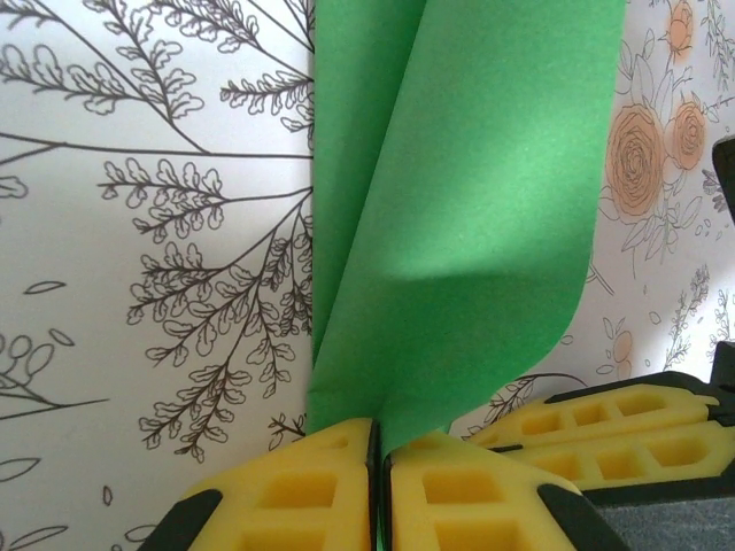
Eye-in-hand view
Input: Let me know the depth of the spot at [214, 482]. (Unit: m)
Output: 0.066 metres
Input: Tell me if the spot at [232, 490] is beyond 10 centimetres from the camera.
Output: No
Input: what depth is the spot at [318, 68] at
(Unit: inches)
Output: 3.4 inches
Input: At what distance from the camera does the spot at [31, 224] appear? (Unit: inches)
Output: 2.5 inches
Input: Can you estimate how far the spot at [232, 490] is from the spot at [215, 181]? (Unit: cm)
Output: 5.0 centimetres
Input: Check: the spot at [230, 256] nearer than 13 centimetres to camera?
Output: Yes
